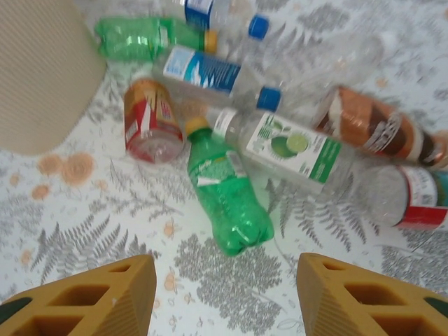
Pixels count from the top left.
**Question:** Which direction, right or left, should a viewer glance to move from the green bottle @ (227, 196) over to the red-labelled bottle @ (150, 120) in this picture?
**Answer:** left

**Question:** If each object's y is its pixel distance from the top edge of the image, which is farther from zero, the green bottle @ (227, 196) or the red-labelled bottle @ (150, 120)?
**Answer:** the green bottle

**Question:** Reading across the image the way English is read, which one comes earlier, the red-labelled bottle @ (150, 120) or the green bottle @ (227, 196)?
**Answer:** the red-labelled bottle

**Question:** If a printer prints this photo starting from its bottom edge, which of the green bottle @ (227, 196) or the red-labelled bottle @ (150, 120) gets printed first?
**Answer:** the green bottle

